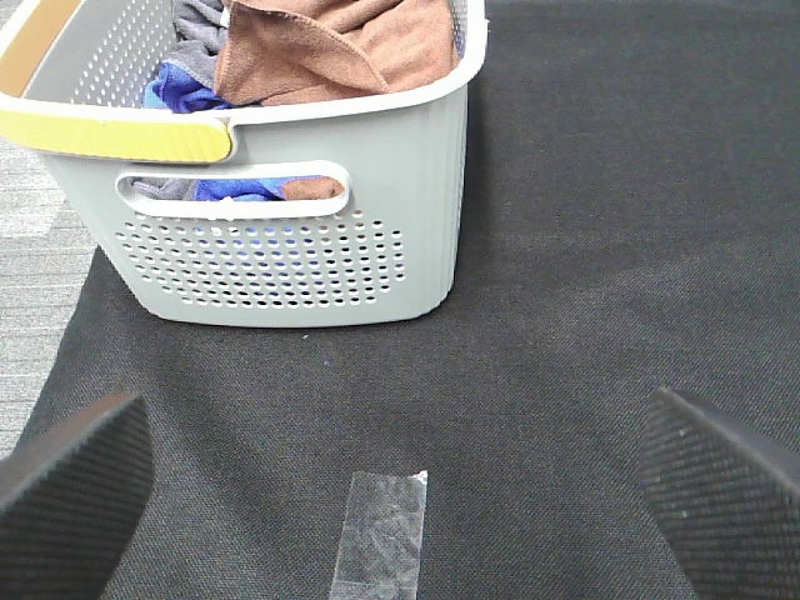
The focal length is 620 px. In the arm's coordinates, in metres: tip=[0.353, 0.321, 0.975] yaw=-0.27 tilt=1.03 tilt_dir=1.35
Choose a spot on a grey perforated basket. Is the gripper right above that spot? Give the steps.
Grey perforated basket: pixel (301, 239)
Where the gripper would land: below the picture
Gap right in the picture ≈ -0.063 m
Gap up in the picture ≈ 0.187 m
Picture right, in the arm's axes = (cos(yaw), sin(yaw)) = (cos(-0.27), sin(-0.27)) = (0.964, -0.267)
Picture up, in the arm's axes = (-sin(yaw), cos(yaw)) = (0.267, 0.964)
Move = gap right × picture right + gap up × picture up = -0.063 × (0.964, -0.267) + 0.187 × (0.267, 0.964) = (-0.011, 0.197) m
Goal = tip + move = (0.353, 0.321) + (-0.011, 0.197) = (0.342, 0.518) m
Length of the move = √((-0.011)² + 0.197²) = 0.197 m
Lined up (within 0.02 m)? 0.197 ≥ 0.02, so no
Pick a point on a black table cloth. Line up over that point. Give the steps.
Black table cloth: pixel (588, 250)
Where the gripper would land: below the picture
Gap right in the picture ≈ 0.129 m
Gap up in the picture ≈ 0.249 m
Picture right, in the arm's axes = (cos(yaw), sin(yaw)) = (cos(-0.27), sin(-0.27)) = (0.964, -0.267)
Picture up, in the arm's axes = (-sin(yaw), cos(yaw)) = (0.267, 0.964)
Move = gap right × picture right + gap up × picture up = 0.129 × (0.964, -0.267) + 0.249 × (0.267, 0.964) = (0.191, 0.206) m
Goal = tip + move = (0.353, 0.321) + (0.191, 0.206) = (0.544, 0.527) m
Length of the move = √(0.191² + 0.206²) = 0.281 m
Lined up already (within 0.02 m)? 0.281 ≥ 0.02, so no
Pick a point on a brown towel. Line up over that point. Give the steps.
Brown towel: pixel (328, 48)
Where the gripper would land: below the picture
Gap right in the picture ≈ -0.057 m
Gap up in the picture ≈ 0.358 m
Picture right, in the arm's axes = (cos(yaw), sin(yaw)) = (cos(-0.27), sin(-0.27)) = (0.964, -0.267)
Picture up, in the arm's axes = (-sin(yaw), cos(yaw)) = (0.267, 0.964)
Move = gap right × picture right + gap up × picture up = -0.057 × (0.964, -0.267) + 0.358 × (0.267, 0.964) = (0.041, 0.360) m
Goal = tip + move = (0.353, 0.321) + (0.041, 0.360) = (0.394, 0.681) m
Length of the move = √(0.041² + 0.360²) = 0.362 m
Lined up already (within 0.02 m)? 0.362 ≥ 0.02, so no
